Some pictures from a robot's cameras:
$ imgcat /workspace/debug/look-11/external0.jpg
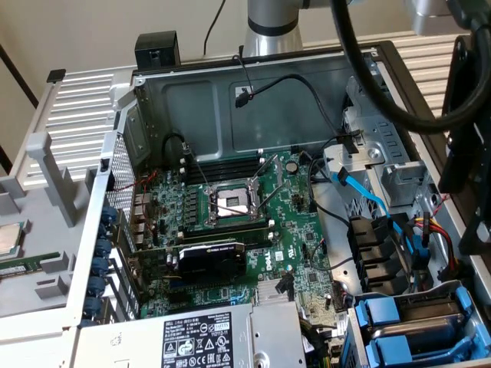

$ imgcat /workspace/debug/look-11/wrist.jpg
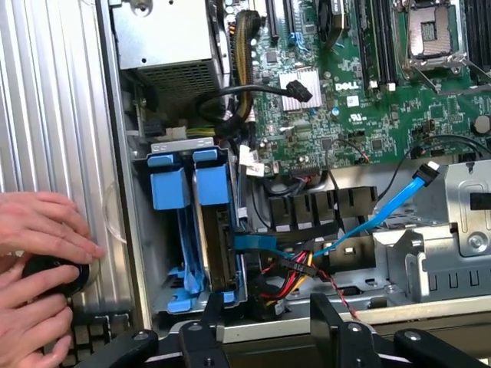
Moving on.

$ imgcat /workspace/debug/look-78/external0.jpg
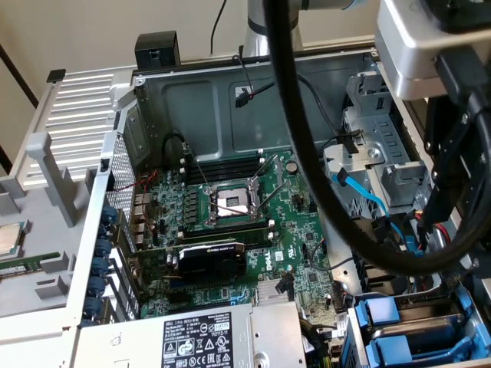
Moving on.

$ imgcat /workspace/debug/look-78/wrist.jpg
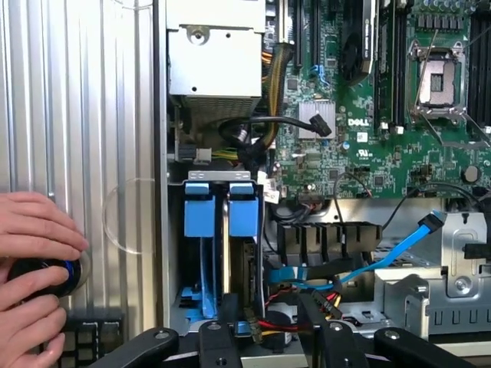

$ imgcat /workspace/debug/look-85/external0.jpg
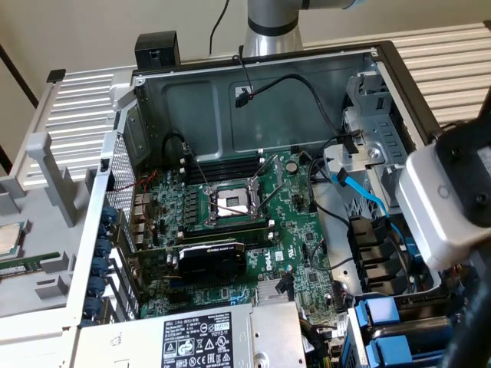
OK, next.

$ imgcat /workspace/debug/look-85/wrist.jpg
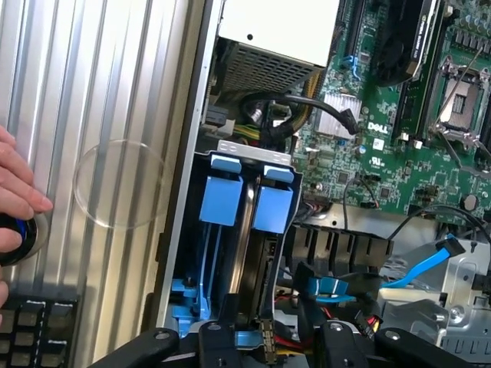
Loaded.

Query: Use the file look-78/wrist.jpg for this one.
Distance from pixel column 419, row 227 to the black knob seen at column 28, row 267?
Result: around 15.2 in
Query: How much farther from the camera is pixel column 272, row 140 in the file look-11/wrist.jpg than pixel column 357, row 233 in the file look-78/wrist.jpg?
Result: 2.1 in
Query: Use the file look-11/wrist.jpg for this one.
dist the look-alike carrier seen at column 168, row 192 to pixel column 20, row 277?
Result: around 9.5 in
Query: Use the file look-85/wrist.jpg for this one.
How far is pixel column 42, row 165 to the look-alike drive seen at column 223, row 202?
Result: around 8.9 in
